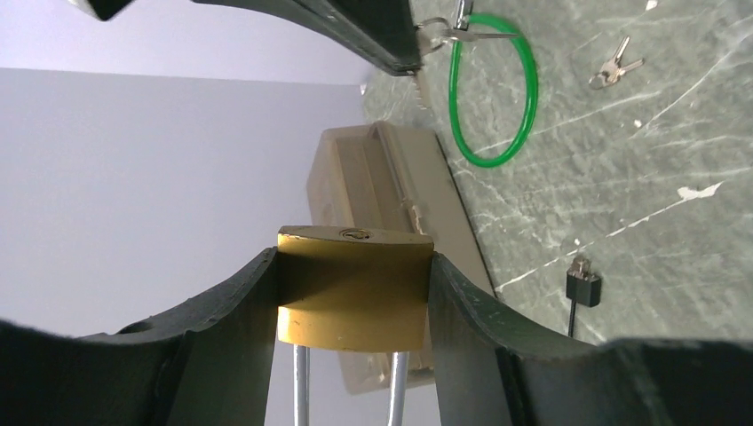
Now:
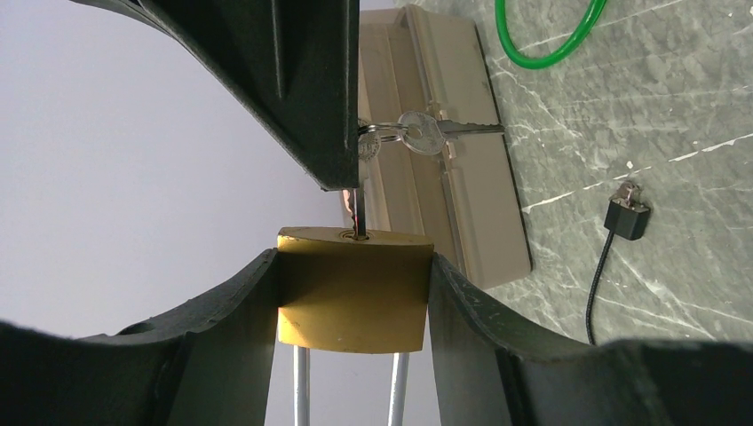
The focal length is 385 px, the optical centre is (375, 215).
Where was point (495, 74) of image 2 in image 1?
[456, 173]
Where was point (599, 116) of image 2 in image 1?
[546, 203]
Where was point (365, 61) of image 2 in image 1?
[344, 168]
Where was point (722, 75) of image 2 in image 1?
[627, 168]
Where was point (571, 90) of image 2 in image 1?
[520, 183]
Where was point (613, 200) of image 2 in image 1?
[569, 273]
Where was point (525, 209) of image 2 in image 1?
[498, 289]
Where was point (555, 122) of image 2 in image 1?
[511, 210]
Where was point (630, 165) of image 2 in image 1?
[577, 242]
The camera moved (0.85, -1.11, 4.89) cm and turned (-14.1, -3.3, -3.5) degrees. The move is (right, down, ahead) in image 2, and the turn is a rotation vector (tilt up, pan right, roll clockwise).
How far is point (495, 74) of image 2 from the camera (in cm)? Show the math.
Match in image 1: (456, 173)
Lens distortion: small
Corrected for the turn = (456, 173) rotated by (14.1, 3.3, 3.5) degrees = (491, 77)
Disparity in x = 491 - 495 = -4 px, too small to triangulate
Depth by eye ≈ 55.9 cm
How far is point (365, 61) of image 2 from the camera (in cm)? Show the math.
Match in image 1: (344, 168)
Lens distortion: small
Corrected for the turn = (344, 168) rotated by (14.1, 3.3, 3.5) degrees = (371, 66)
Disparity in x = 371 - 365 = 6 px, too small to triangulate
Depth by eye ≈ 52.4 cm
